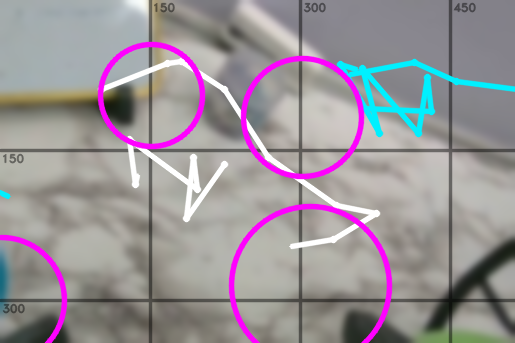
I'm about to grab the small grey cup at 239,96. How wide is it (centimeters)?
Around 5.5 cm

